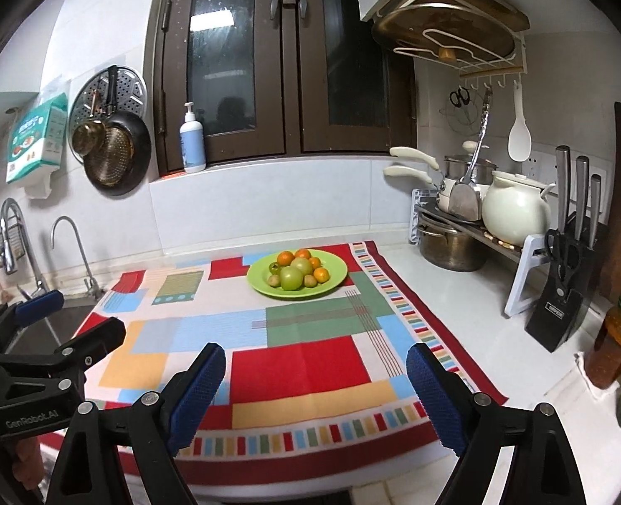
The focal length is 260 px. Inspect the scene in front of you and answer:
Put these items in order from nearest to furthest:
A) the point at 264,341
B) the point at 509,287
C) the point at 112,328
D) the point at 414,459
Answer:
the point at 112,328, the point at 414,459, the point at 264,341, the point at 509,287

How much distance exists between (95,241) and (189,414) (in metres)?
0.797

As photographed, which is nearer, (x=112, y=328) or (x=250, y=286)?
(x=112, y=328)

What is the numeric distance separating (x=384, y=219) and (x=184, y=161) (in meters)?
0.571

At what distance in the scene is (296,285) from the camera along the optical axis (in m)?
0.498

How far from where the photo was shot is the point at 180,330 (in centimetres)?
41.2

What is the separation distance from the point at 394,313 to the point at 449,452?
271mm

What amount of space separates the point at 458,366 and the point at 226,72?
83.6 cm

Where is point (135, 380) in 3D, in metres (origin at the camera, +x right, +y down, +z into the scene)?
(-0.272, 0.190, 0.292)

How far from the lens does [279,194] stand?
641 millimetres

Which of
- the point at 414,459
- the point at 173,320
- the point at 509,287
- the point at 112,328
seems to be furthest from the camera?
the point at 509,287

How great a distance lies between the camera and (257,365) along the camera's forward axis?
0.337m

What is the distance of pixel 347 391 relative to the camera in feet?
0.953

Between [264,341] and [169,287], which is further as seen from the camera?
[169,287]

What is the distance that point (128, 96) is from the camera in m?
0.447

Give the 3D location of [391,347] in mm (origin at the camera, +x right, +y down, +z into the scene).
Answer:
(123, 142, 358)

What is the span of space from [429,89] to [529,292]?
610 mm

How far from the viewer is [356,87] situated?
622 mm

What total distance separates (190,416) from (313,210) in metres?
0.630

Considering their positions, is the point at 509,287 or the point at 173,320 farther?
the point at 509,287

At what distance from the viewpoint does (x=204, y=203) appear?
0.614 meters

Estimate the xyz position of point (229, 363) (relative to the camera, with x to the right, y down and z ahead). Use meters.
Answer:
(-0.120, 0.161, 0.340)

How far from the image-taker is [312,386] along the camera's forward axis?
30.0 centimetres
